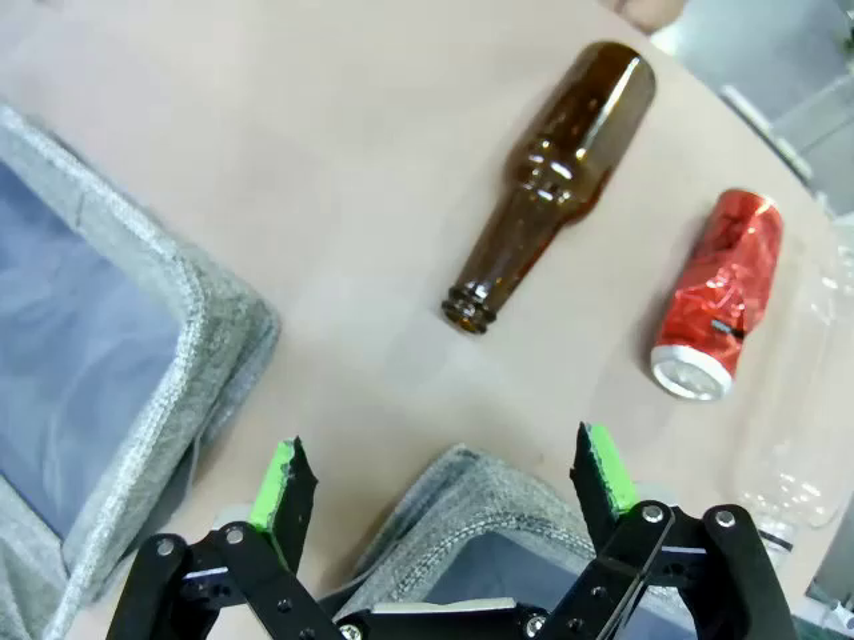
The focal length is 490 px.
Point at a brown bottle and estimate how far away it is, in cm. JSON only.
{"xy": [554, 182], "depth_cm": 22.6}
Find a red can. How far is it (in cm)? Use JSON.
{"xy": [715, 294], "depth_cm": 23.3}
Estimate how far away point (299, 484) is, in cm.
12.8
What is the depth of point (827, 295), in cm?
30.2
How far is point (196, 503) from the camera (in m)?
0.232
